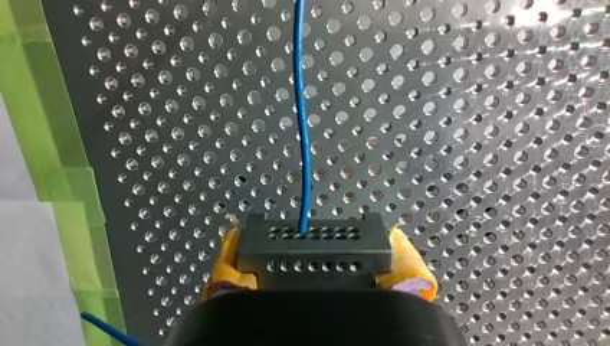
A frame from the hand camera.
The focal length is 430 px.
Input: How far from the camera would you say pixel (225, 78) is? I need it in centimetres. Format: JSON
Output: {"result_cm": 30.0}
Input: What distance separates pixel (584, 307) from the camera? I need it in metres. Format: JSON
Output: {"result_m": 0.336}
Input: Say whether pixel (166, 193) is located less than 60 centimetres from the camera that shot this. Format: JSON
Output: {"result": true}
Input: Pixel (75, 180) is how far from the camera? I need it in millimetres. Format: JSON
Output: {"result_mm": 335}
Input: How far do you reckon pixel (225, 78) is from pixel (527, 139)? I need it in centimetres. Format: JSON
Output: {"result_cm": 21.2}
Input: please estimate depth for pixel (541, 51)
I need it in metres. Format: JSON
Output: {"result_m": 0.282}
